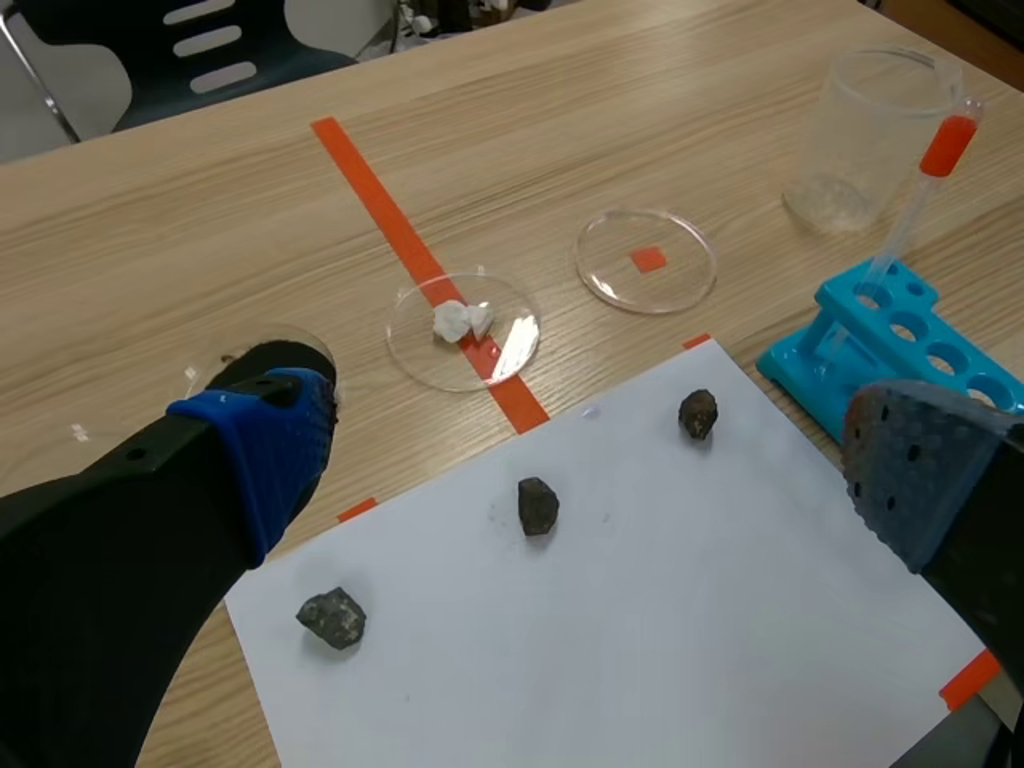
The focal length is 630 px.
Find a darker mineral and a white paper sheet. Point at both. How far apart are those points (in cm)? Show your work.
Darker mineral: pixel (328, 615), depth ~ 26.1 cm
White paper sheet: pixel (709, 615), depth ~ 28.3 cm
Offset across the image ~ 16.5 cm
Depth offset = 28.3 - 26.1 = 2.2 cm
Distance = sqrt(offset across the image**2 + depth offset**2) = sqrt(16.5**2 + 2.2**2) = 16.6 cm
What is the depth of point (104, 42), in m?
0.85
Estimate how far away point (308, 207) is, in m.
0.43
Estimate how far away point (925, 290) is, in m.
0.30
